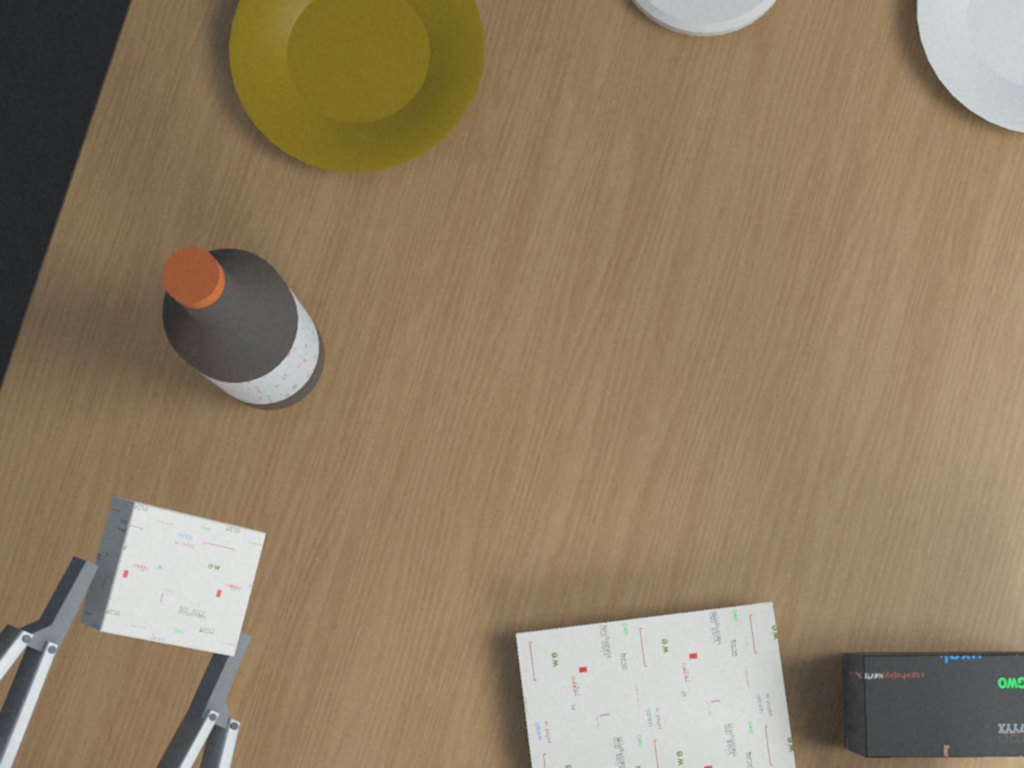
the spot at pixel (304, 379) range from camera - 1169 mm
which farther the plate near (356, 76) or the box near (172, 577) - The plate
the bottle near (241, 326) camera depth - 998 mm
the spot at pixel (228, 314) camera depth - 980 mm
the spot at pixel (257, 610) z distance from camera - 1201 mm
